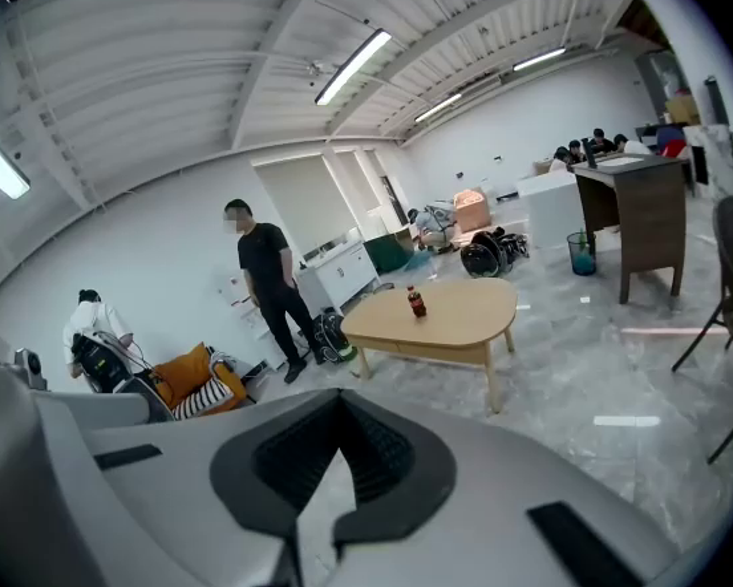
whether pixel (399, 156) is farther from the viewer than pixel (244, 284)
Reply YES or NO.
=> YES
How much distance lies between pixel (413, 203) and pixel (522, 318), point to point, in feet?
=> My estimate is 16.1 feet.
What's the depth of pixel (315, 213) in this frame, in feet?
=> 10.7 feet from the camera.
At what distance from the camera does pixel (270, 138) appear, in feet?
=> 7.9 feet from the camera.
depth from camera for pixel (522, 318)
Use feet.
=> It's roughly 3.9 feet from the lens.
Between pixel (195, 166) and pixel (413, 203), what's closest to the camera?
=> Pretty sure it's pixel (195, 166).
